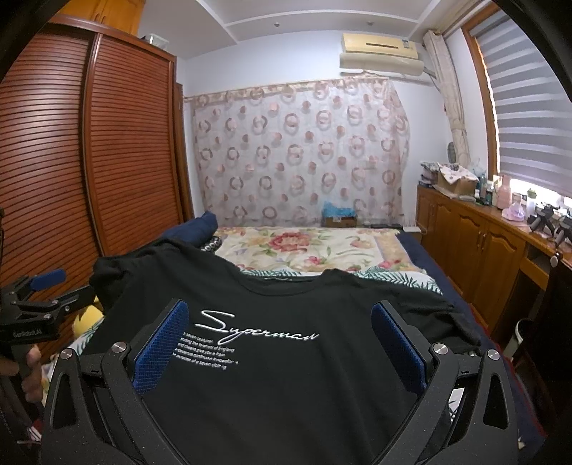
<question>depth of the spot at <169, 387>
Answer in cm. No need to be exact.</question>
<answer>Relative to the camera, the spot at <169, 387> sits at a depth of 21 cm.</answer>
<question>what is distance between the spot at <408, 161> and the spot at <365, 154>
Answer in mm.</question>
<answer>Measured point to point, the spot at <408, 161> and the spot at <365, 154> are 480 mm apart.</answer>
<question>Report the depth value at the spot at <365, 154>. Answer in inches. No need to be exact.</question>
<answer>The estimated depth of the spot at <365, 154> from the camera is 77 in.</answer>
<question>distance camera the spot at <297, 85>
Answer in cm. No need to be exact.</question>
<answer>Measured from the camera, the spot at <297, 85> is 182 cm away.</answer>
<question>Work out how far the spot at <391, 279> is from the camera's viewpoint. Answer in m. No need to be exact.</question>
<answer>The spot at <391, 279> is at a depth of 0.42 m.</answer>
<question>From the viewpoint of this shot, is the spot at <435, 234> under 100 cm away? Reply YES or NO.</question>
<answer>NO.</answer>
